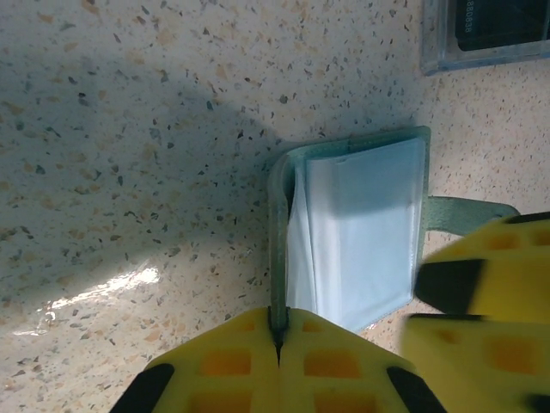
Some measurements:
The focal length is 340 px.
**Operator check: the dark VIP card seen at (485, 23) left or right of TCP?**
right

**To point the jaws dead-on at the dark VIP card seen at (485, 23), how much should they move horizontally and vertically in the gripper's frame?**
right 0.10 metres, up 0.08 metres

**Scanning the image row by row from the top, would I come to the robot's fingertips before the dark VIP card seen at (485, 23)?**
no

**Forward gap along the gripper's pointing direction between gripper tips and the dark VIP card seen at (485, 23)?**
0.12 metres

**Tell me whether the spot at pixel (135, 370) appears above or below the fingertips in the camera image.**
below

